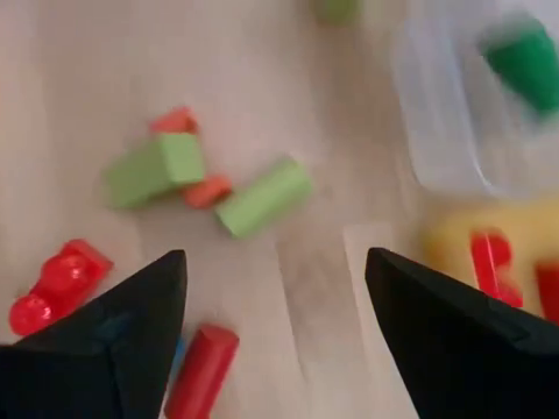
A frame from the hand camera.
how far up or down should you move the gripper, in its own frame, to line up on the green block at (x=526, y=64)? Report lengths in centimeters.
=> You'd move 5.8 centimeters up.
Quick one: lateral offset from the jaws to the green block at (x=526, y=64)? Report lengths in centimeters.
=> Estimate: 15.1 centimeters right.
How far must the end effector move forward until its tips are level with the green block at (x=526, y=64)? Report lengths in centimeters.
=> Roughly 13.2 centimeters.
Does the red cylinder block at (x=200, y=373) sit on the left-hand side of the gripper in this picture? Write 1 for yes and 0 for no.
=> 1
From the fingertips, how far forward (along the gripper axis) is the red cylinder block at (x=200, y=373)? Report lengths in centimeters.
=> Estimated 9.1 centimeters.
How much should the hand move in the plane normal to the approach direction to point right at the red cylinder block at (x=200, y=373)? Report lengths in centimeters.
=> It's 3.6 centimeters left and 12.4 centimeters down.
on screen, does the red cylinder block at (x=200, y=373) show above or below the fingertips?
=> In the image, the red cylinder block at (x=200, y=373) is below the fingertips.
